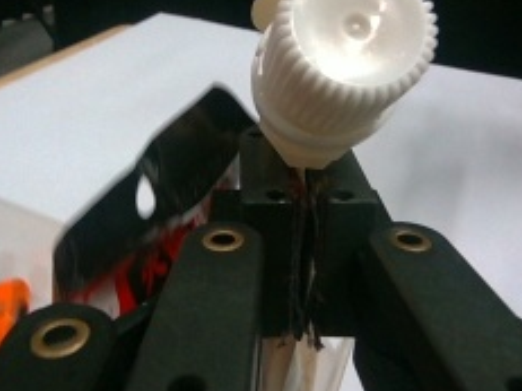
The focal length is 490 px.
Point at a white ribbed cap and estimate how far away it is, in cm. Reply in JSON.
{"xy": [349, 39], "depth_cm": 7.3}
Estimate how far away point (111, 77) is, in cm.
52.6
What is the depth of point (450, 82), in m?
0.555
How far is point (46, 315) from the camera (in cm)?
6.0
